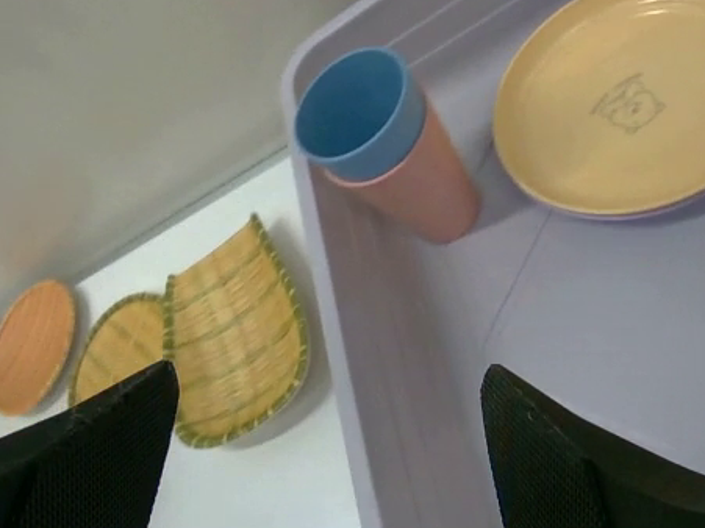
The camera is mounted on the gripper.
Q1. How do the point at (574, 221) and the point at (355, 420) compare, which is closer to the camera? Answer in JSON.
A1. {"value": "point at (355, 420)"}

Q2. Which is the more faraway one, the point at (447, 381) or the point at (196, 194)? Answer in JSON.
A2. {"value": "point at (196, 194)"}

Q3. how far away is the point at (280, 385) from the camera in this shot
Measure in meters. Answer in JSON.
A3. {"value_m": 0.527}

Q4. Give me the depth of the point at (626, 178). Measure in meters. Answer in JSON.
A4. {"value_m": 0.423}

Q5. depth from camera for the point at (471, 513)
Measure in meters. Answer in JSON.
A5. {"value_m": 0.400}

